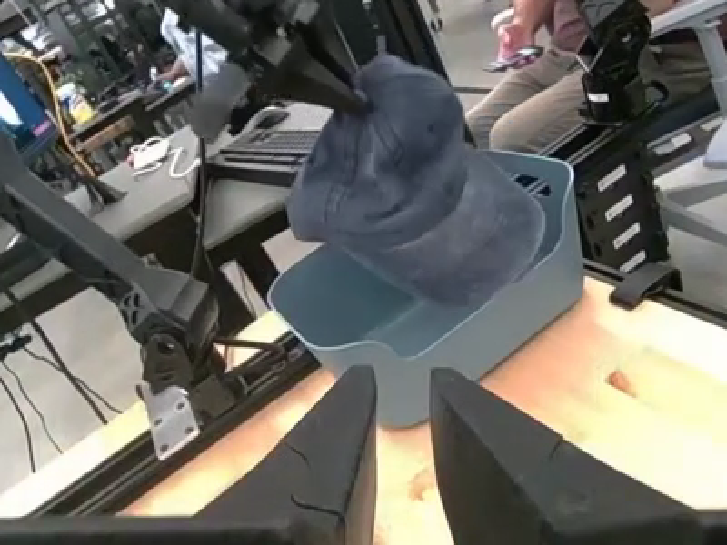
Question: How much lateral travel brings the tool tip in line with the hat? Measure in cm.
Answer: 3.8 centimetres to the right.

Question: What depth would a depth sensor at the camera report for the hat? Measure in cm.
Answer: Around 45.0 centimetres.

